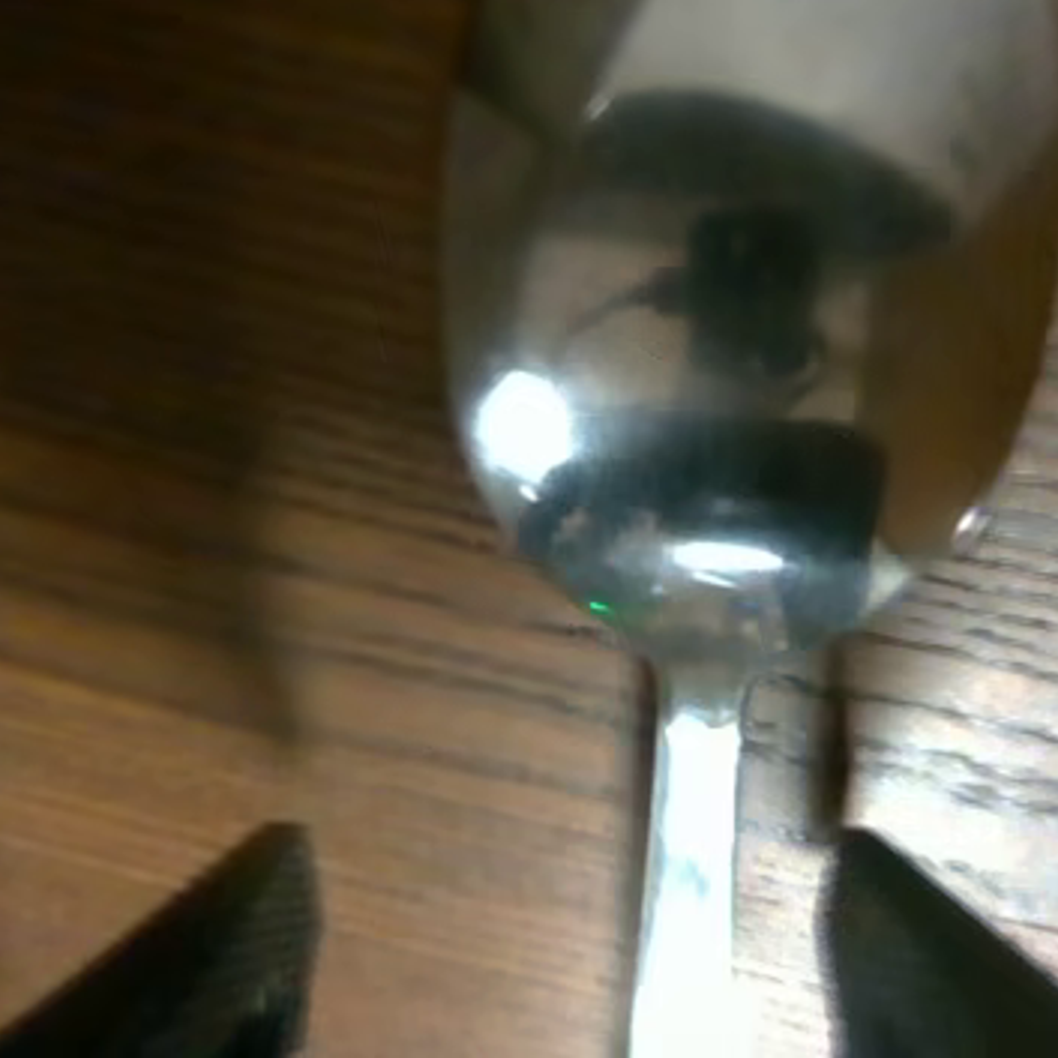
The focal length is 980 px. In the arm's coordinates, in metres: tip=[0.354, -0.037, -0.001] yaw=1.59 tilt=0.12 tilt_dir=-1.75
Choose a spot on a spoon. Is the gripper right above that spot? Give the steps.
Spoon: at (756, 175)
Where the gripper would land: (566, 809)
Error right in the picture ≈ 0.014 m
Error up in the picture ≈ 0.064 m
Picture right, in the arm's axes = (cos(yaw), sin(yaw)) = (cos(1.59), sin(1.59)) = (-0.019, 1.000)
Picture up, in the arm's axes = (-sin(yaw), cos(yaw)) = (-1.000, -0.019)
Move = error right * picture right + error up * picture up = 0.014 * (-0.019, 1.000) + 0.064 * (-1.000, -0.019) = (-0.064, 0.013) m
New position = tip + move = (0.354, -0.037) + (-0.064, 0.013) = (0.290, -0.024) m
Distance to move = sqrt((-0.064)^2 + 0.013^2) = 0.065 m
Lined up (within 0.02 m)? 0.065 >= 0.02, so no
